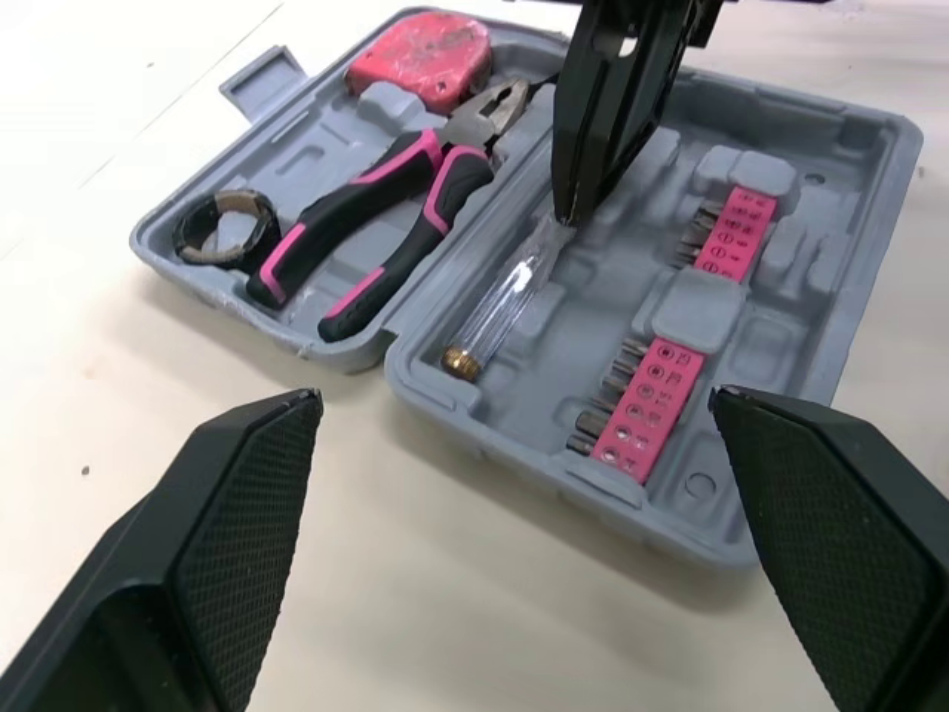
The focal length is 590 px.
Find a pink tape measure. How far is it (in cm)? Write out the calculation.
Location: (427, 45)
Edges: (370, 45), (486, 72)
Size in the image = √((486 - 370)² + (72 - 45)²) = 119 px
True size ≈ 6.1 cm
Distance = focal length · true size / size in the image = 590 · 6.1 / 119 = 30.2 cm
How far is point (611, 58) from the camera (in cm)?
17.8
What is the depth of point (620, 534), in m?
0.16
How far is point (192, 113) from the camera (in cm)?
32.7
